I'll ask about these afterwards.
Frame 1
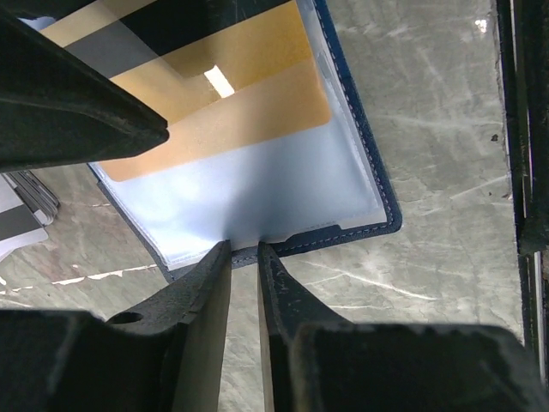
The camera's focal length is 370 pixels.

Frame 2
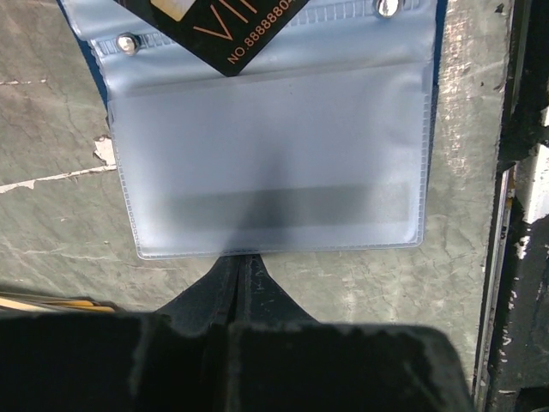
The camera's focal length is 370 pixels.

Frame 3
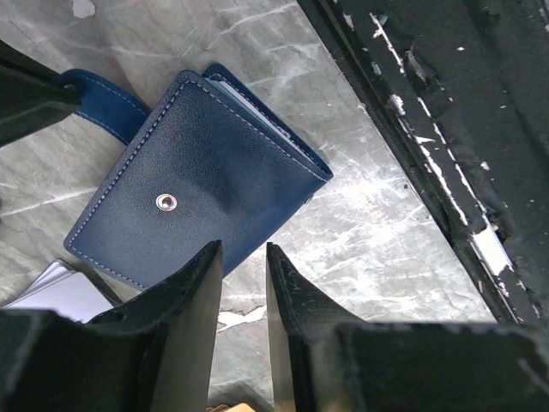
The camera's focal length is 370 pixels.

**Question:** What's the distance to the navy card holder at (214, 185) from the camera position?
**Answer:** From where the picture was taken, the navy card holder at (214, 185) is about 0.160 m away.

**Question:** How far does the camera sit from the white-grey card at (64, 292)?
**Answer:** The white-grey card at (64, 292) appears at a camera distance of 0.211 m.

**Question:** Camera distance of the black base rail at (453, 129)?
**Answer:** The camera depth at the black base rail at (453, 129) is 0.166 m.

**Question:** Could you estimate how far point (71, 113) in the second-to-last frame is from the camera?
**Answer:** Point (71, 113) in the second-to-last frame sits 0.124 m from the camera.

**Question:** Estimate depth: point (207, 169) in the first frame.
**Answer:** Measured from the camera, point (207, 169) in the first frame is 0.129 m away.

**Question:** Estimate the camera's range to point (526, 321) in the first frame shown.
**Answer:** Looking through the camera, point (526, 321) in the first frame shown is about 0.148 m away.

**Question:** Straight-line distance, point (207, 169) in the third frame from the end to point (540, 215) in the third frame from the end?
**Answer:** Measured point to point, point (207, 169) in the third frame from the end and point (540, 215) in the third frame from the end are 0.112 m apart.

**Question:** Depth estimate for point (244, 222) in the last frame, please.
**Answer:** The range from the camera to point (244, 222) in the last frame is 0.171 m.

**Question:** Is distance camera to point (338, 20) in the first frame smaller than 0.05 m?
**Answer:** No

